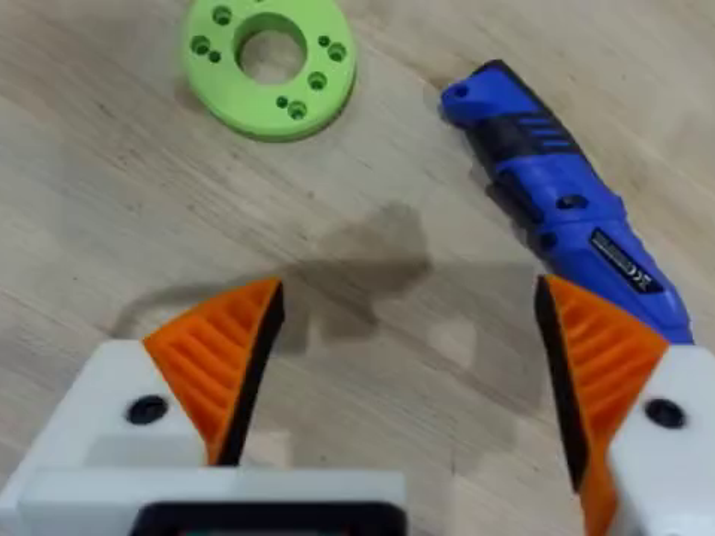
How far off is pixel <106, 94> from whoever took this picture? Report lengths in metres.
0.297 m, roughly.
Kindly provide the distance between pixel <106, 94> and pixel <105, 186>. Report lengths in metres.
Roughly 0.049 m.
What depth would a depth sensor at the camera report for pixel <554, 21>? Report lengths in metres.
Approximately 0.326 m.
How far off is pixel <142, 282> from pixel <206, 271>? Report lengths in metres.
I get 0.033 m.
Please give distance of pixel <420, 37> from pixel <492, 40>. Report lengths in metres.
Close to 0.044 m.
